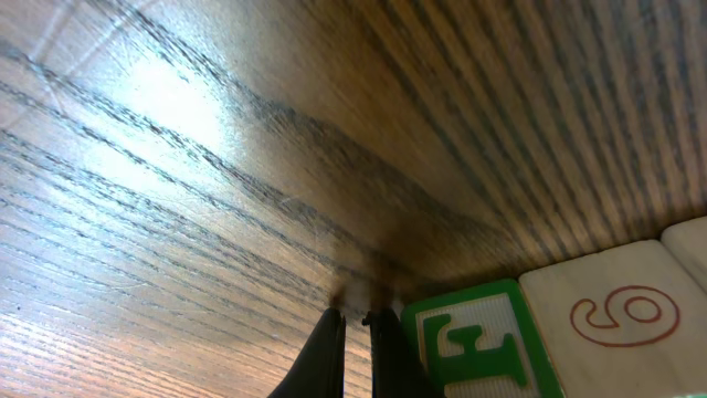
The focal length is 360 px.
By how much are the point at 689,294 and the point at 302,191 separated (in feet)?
0.248

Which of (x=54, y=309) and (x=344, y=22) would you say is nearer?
(x=344, y=22)

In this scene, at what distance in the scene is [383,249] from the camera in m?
0.079

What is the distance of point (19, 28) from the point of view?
5.0cm

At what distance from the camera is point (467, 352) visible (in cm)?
7.8

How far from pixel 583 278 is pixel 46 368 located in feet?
0.536

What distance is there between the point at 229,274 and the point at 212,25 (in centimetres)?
5.6

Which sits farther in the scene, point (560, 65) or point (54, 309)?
point (54, 309)

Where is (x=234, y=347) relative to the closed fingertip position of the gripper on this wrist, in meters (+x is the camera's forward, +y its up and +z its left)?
(0.014, -0.011, 0.036)

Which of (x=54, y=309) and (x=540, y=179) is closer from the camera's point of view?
(x=540, y=179)

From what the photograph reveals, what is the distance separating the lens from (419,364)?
65 mm

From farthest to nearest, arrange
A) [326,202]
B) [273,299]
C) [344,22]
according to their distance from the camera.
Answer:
[273,299]
[326,202]
[344,22]

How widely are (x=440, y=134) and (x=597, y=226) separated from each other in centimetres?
4.2

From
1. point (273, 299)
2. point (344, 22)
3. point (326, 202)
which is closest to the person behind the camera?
point (344, 22)

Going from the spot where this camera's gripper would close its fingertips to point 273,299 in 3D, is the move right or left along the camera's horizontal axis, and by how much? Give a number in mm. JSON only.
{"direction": "left", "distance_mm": 20}

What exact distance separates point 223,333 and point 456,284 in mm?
67

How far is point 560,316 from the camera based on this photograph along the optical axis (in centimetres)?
7.5

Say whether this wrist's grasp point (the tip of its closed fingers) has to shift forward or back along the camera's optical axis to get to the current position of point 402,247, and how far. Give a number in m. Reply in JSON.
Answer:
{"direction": "back", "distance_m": 0.017}

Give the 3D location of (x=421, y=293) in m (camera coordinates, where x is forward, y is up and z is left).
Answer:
(0.090, -0.023, -0.017)

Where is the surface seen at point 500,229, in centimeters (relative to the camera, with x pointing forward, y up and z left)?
(7.5, -0.6, -3.1)

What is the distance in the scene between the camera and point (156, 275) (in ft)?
0.281

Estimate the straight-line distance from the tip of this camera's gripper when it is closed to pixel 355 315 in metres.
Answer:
0.003

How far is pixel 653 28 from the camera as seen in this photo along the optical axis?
0.161ft

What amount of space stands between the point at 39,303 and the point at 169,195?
0.198ft

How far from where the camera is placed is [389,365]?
65 mm

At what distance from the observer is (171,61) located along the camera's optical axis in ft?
0.172

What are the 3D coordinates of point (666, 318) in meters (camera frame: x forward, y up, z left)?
(0.067, -0.022, -0.059)
